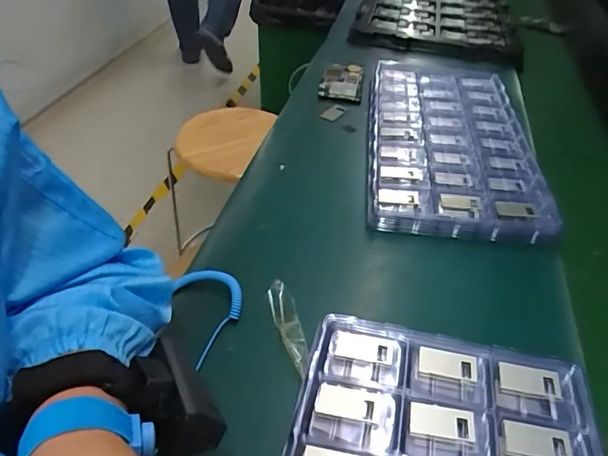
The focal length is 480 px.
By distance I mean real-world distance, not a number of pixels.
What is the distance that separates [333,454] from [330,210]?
0.831ft

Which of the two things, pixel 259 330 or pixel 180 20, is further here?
pixel 180 20

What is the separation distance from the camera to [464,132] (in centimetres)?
62.5

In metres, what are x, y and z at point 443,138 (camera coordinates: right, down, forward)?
(0.184, -0.117, 0.619)

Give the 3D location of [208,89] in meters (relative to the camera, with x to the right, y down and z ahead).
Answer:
(-0.435, -0.633, 2.225)

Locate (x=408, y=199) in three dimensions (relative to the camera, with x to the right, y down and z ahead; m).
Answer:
(0.115, -0.031, 0.518)

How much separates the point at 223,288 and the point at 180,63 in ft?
6.83

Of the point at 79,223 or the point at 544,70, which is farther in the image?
the point at 544,70

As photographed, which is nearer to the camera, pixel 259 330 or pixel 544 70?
pixel 259 330

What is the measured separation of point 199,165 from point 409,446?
83.7 centimetres

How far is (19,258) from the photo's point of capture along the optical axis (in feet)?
0.91

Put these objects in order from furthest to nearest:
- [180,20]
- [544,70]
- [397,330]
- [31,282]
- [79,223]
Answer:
[180,20], [544,70], [397,330], [79,223], [31,282]

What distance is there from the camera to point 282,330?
404mm

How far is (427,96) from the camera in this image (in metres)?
0.70

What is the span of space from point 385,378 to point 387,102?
448 mm

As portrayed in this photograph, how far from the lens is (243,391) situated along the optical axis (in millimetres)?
377

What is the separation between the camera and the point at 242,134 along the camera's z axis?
1082 millimetres

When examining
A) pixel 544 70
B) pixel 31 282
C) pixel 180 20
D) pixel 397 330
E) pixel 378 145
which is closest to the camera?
pixel 31 282

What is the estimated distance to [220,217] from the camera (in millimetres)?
535

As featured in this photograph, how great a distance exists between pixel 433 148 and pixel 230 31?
1.74m

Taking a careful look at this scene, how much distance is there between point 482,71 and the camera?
779 mm

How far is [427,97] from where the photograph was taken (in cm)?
69.7

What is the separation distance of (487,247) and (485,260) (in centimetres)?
1.5
